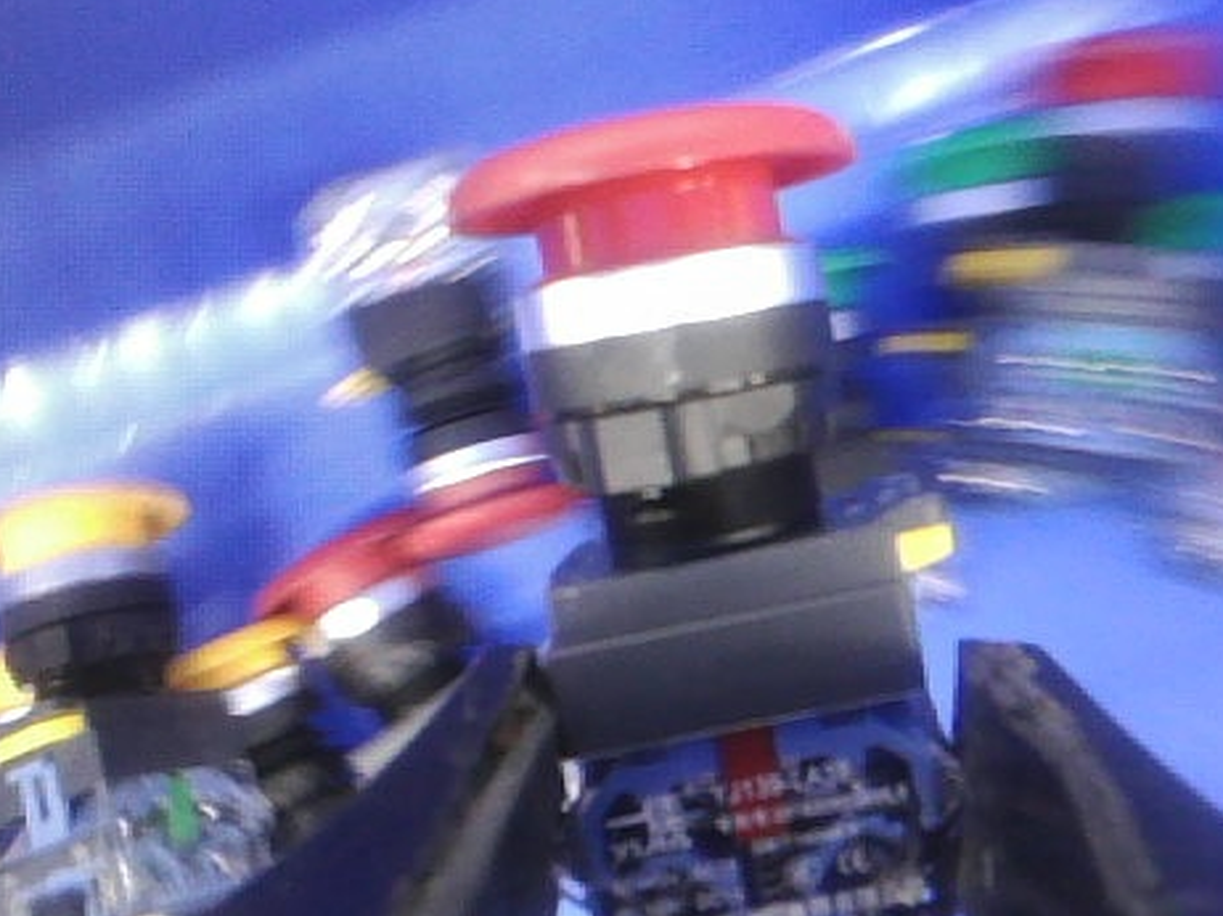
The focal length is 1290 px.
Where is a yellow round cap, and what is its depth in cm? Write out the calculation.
Pixel: (43, 525)
Opposite edges: (62, 487), (75, 552)
Size in the image = sqrt((75 - 62)^2 + (552 - 487)^2) = 66 px
Real size ≈ 1.2 cm
Depth = focal length * real size / size in the image = 1290 * 1.2 / 66 = 23.5 cm
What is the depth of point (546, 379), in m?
0.111
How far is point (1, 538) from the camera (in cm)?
24.1
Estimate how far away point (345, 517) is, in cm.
29.4
